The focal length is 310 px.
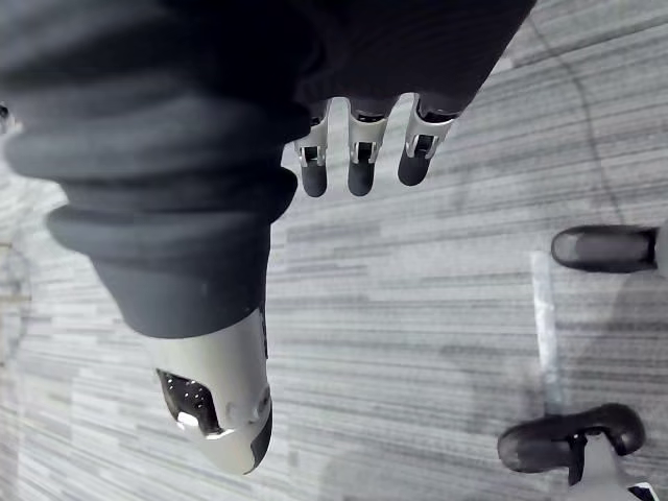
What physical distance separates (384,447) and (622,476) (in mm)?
356

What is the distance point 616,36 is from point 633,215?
11.09 inches

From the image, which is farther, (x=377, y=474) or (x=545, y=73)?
(x=377, y=474)

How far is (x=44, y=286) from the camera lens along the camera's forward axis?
135.0 centimetres

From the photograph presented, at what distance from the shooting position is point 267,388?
5.80 inches

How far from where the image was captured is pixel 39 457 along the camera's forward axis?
1.27m

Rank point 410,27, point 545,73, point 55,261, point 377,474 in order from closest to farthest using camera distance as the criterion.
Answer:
point 410,27
point 545,73
point 377,474
point 55,261

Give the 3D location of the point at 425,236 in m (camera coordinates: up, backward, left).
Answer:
(0.048, -0.589, -0.186)

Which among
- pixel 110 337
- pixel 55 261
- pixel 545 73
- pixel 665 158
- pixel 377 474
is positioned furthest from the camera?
pixel 55 261

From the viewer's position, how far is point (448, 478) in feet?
1.78

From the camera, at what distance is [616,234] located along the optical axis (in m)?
0.44

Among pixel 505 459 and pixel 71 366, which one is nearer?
pixel 505 459

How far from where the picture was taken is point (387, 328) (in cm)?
61.0

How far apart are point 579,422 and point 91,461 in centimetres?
140.7

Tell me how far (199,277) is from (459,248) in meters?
0.56

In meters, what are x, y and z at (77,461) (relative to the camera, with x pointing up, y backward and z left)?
(-0.721, -1.124, 0.891)

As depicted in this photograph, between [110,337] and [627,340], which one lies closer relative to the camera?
[627,340]

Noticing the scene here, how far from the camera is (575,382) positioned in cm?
46.9

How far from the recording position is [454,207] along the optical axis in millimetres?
568

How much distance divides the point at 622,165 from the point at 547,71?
193mm

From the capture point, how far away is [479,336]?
534mm

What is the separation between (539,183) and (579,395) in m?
0.33

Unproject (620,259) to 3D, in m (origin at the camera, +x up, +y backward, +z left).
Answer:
(0.003, -0.434, -0.408)
